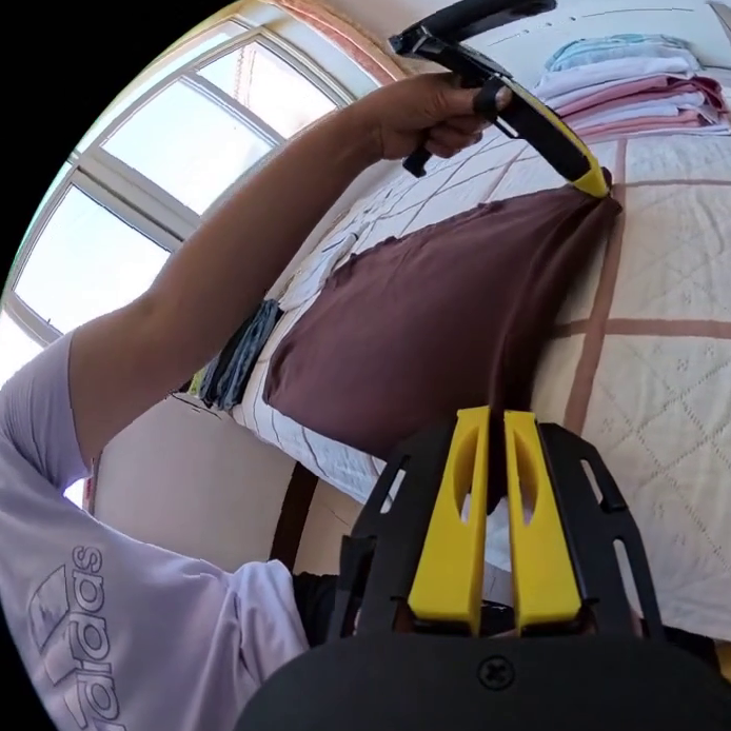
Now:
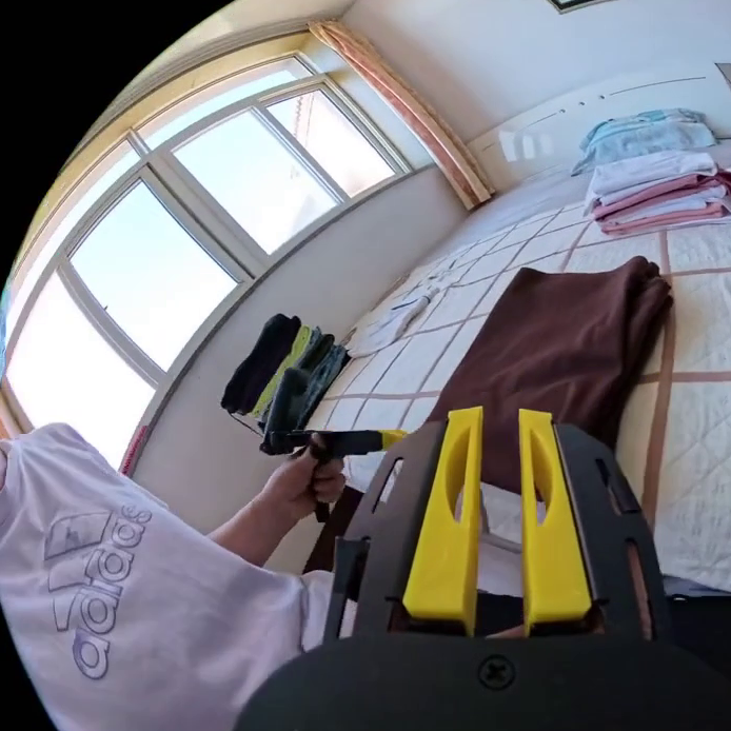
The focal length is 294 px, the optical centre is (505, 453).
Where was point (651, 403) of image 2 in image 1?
[570, 368]
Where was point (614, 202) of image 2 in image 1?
[563, 105]
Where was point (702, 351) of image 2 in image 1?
[656, 286]
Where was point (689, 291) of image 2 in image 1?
[647, 204]
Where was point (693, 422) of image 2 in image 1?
[629, 401]
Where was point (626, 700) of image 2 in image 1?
on the gripper
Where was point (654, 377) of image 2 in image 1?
[580, 327]
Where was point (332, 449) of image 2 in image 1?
moved
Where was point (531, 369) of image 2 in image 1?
[424, 319]
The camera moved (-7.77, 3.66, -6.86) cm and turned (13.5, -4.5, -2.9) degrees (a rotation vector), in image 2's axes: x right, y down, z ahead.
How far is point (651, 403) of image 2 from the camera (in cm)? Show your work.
Same point in image 1: (570, 368)
Lens distortion: too large to triangulate
Depth by eye ~ 25.1 cm
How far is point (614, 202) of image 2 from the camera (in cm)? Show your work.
Same point in image 1: (563, 105)
Lens distortion: too large to triangulate
Depth by eye ~ 41.5 cm
